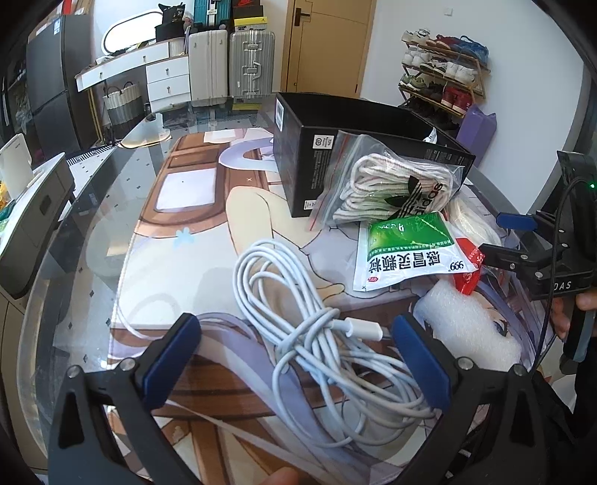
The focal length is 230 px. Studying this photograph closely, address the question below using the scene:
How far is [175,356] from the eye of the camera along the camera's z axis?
0.252ft

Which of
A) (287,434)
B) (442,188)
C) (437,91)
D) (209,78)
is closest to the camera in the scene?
(287,434)

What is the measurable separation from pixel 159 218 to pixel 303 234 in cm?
12.0

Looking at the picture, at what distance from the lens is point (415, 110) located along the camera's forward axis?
1377mm

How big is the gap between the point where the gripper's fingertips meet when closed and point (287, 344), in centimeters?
3.5

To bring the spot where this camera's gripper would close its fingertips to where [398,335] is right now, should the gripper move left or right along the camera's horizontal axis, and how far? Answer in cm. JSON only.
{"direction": "right", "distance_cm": 5.1}

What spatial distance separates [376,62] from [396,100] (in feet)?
1.788

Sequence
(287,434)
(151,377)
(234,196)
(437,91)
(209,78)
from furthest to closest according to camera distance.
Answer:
1. (209,78)
2. (437,91)
3. (234,196)
4. (287,434)
5. (151,377)

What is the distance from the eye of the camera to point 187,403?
0.279ft

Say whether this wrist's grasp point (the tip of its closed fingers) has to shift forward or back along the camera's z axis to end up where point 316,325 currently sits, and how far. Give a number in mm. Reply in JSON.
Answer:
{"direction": "back", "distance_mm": 36}

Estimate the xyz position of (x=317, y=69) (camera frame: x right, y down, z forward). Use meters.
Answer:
(0.209, -1.860, 1.858)

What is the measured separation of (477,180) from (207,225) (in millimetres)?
431

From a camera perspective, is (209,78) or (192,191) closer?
(192,191)

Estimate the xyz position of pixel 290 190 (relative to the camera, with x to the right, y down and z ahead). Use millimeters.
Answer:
(-5, -44, 173)

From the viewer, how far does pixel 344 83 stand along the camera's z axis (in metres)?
2.048

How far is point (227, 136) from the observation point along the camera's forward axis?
0.911 ft

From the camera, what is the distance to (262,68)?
134.2cm

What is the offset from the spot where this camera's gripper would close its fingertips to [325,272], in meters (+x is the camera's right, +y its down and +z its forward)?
(0.018, -0.019, 0.017)

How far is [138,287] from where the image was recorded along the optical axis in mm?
123

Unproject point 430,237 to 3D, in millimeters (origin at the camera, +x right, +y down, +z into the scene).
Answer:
(91, -7, 139)

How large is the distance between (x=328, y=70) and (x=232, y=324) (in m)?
2.646

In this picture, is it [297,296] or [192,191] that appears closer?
[297,296]

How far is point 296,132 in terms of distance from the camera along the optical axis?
0.134 metres

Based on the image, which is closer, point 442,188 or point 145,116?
point 442,188

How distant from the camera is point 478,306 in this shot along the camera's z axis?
4.41 inches

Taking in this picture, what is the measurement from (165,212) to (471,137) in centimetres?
155.2

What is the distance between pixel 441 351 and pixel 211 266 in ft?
0.448
